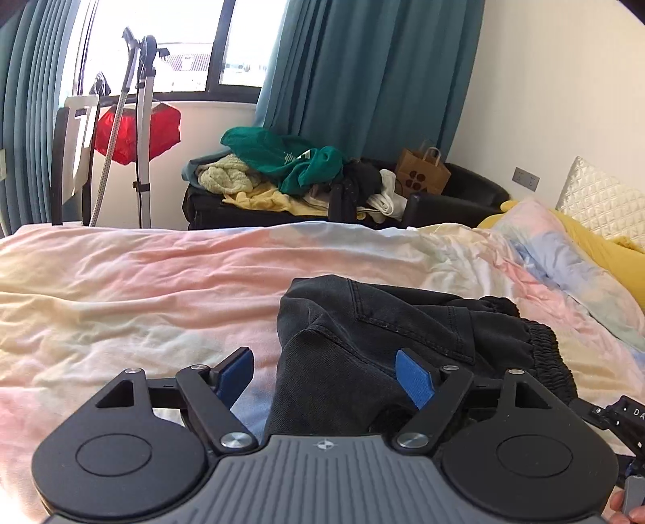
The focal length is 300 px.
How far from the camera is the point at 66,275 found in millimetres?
306

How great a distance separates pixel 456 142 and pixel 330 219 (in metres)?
1.283

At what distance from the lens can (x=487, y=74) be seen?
1420mm

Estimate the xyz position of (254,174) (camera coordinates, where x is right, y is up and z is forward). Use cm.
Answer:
(-32.7, 48.7, 129.5)

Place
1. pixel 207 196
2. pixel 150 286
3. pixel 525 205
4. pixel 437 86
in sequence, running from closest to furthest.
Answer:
pixel 150 286 < pixel 525 205 < pixel 207 196 < pixel 437 86

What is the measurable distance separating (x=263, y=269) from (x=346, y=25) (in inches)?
61.87

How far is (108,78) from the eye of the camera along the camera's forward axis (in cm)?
109.9

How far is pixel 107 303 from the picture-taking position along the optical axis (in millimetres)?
297

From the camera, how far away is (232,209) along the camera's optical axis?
1.127m

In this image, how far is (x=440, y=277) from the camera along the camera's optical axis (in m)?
0.546

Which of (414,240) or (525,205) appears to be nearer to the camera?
(414,240)

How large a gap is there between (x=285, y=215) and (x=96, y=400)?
3.820 feet

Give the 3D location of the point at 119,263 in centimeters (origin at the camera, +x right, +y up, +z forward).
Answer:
(-30.0, 2.5, 36.2)

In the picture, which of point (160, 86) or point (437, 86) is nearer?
point (160, 86)

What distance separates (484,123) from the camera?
5.091ft

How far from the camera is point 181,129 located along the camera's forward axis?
1352mm

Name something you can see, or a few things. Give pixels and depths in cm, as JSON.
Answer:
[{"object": "green garment", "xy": [290, 157], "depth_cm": 134.3}, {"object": "clothes steamer stand", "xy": [141, 121], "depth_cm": 76.8}, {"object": "brown paper bag", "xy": [423, 171], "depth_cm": 154.2}, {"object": "pastel bedspread", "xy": [141, 290], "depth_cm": 34.1}]

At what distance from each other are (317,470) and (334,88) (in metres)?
1.716
